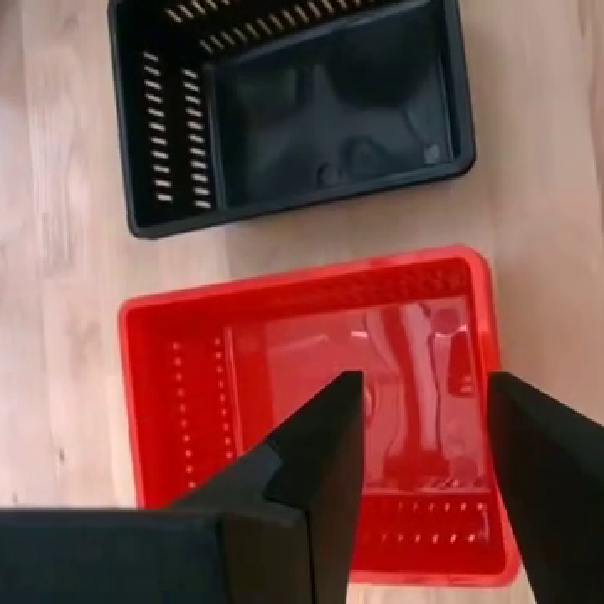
- To get the black basket at (x=296, y=99) straight ahead of the gripper, up or down in its camera view? Reply in plain English.
- Up, toward the black basket at (x=296, y=99).
- depth of the red basket at (x=235, y=346)
Reply in plain English.
- 10.6 in, roughly.
- What's the range from the camera to the black basket at (x=296, y=99)? Reply in plain English.
- About 10.8 in.
